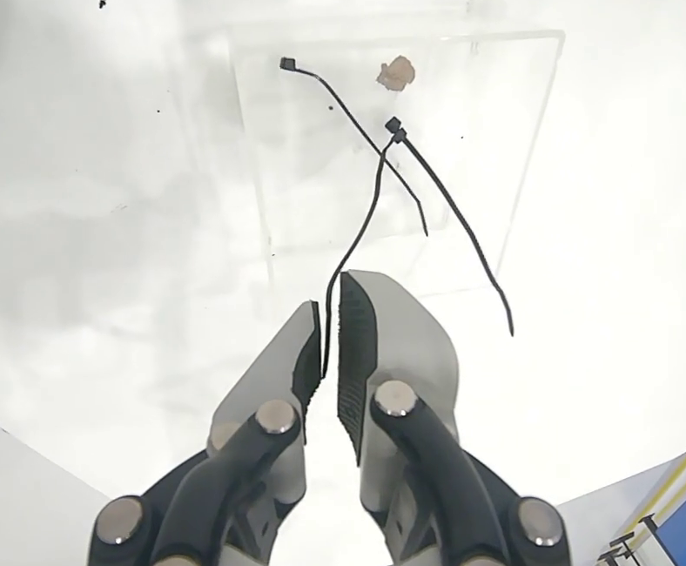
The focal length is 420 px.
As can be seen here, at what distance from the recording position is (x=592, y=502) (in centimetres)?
280.0

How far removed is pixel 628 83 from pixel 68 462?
36.1 centimetres

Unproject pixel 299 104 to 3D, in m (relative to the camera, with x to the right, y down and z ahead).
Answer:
(-0.017, -0.064, 0.155)

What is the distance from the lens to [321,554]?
0.439 m

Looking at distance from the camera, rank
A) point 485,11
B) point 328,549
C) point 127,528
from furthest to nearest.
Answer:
point 328,549 → point 485,11 → point 127,528

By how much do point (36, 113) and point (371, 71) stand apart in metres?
0.114

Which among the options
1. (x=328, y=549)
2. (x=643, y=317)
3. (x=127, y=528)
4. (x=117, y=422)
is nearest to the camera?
(x=127, y=528)

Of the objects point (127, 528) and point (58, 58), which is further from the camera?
point (58, 58)

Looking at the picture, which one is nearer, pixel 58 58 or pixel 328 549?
pixel 58 58

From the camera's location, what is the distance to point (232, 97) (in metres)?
0.148

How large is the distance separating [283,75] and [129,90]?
5.2cm

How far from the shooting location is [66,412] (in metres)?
0.226

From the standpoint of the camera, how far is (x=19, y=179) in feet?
0.487

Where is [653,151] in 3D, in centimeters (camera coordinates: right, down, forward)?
(16.0, -6.7, 21.0)

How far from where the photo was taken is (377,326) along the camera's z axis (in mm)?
101

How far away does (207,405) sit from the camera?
249 millimetres

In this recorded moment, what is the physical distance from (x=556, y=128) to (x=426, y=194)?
2.64 inches

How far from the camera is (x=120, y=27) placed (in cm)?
12.8

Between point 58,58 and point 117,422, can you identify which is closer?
point 58,58

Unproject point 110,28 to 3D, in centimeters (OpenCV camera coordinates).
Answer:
(-7.2, -7.8, 12.7)

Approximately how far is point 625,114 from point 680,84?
0.099ft

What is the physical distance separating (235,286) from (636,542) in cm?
509.8

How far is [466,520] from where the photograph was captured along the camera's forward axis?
66 millimetres
